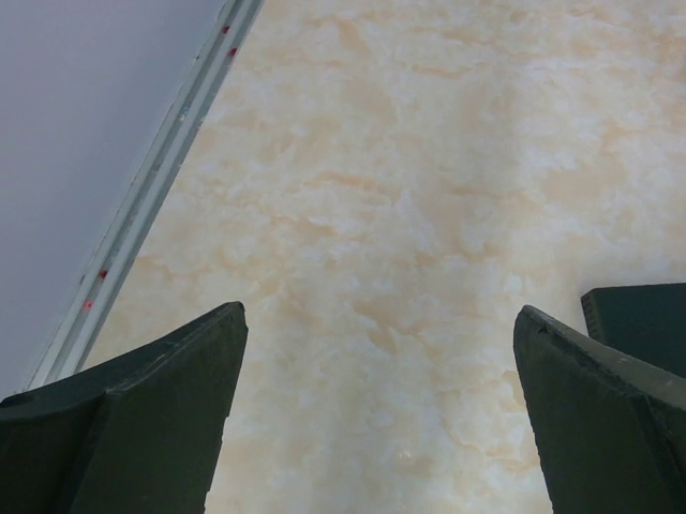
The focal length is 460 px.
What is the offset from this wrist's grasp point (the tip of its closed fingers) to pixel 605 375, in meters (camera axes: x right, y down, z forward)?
(0.040, 0.003, -0.064)

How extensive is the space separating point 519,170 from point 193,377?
1.170ft

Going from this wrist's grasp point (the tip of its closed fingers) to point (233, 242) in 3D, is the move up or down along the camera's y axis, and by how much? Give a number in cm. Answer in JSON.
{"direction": "up", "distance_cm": 3.1}

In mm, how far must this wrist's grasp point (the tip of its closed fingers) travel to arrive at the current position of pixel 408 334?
208

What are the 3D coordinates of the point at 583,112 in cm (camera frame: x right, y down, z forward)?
(22.5, -13.5, 41.5)

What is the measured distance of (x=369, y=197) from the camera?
395 mm

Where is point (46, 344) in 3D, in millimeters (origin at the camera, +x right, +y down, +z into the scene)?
(-238, 71, 388)

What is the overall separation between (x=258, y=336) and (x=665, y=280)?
32.4 centimetres

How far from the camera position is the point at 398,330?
35.1cm

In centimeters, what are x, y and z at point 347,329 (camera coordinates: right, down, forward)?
(0.4, 5.5, 35.4)

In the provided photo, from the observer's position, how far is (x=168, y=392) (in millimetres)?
101

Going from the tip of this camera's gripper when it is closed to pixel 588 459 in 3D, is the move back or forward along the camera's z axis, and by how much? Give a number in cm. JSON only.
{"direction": "back", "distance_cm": 5.9}

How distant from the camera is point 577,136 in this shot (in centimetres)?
40.5

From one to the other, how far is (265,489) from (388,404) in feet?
0.332

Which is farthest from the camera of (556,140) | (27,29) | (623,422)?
(556,140)

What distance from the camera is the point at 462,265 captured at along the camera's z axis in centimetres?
36.7

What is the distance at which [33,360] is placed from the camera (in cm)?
39.1

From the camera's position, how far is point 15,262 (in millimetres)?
365

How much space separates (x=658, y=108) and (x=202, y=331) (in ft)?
1.539

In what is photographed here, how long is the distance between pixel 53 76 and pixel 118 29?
82mm

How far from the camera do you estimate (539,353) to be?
12.0cm

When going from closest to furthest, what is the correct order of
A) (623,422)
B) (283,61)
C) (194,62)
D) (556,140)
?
(623,422), (556,140), (283,61), (194,62)

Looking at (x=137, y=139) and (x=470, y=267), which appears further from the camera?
(x=137, y=139)

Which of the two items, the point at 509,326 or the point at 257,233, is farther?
the point at 257,233

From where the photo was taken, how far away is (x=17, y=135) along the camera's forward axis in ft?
1.119

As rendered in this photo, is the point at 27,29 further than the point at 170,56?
No

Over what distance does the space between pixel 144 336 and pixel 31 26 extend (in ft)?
0.757
